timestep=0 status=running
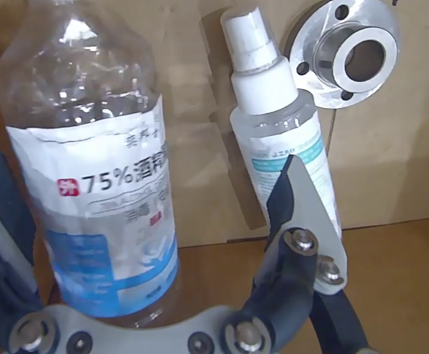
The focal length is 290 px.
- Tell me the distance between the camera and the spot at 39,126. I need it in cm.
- 8.7 centimeters, roughly.
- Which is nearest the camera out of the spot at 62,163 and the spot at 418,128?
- The spot at 62,163 is nearer the lens.
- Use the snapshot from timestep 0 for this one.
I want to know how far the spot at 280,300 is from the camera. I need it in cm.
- 7.7 centimeters or so.
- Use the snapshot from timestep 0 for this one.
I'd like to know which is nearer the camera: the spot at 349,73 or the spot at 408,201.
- the spot at 349,73
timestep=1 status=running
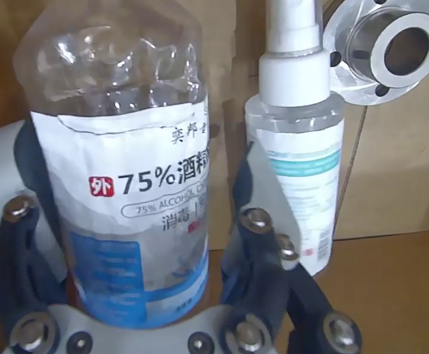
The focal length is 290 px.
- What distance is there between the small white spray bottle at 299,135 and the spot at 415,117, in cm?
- It's about 9.2 centimeters.
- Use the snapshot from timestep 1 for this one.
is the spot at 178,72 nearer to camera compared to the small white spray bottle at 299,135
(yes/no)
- Yes.
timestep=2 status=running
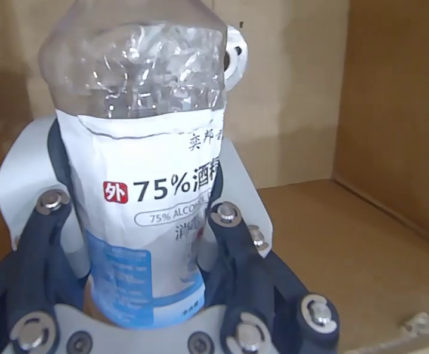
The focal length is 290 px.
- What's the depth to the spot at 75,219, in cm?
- Close to 9.2 centimeters.
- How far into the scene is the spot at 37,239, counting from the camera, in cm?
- Approximately 7.6 centimeters.
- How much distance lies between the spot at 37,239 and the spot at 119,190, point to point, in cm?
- Just about 2.8 centimeters.
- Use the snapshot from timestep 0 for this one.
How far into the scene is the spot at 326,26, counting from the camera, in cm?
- The camera is 15.2 centimeters from the spot at 326,26.
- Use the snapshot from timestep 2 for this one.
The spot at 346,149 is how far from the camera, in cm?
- It's roughly 27.8 centimeters from the lens.
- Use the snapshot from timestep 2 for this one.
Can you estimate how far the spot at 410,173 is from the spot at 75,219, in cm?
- I get 22.8 centimeters.
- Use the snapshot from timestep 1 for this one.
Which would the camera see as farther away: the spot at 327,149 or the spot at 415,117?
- The spot at 415,117, it's more distant.
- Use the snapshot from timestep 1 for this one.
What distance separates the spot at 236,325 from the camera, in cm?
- Its depth is about 6.6 centimeters.
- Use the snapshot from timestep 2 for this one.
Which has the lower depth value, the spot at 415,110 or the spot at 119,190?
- The spot at 119,190 is nearer.
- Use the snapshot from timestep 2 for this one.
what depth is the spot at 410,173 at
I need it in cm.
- Approximately 22.9 centimeters.
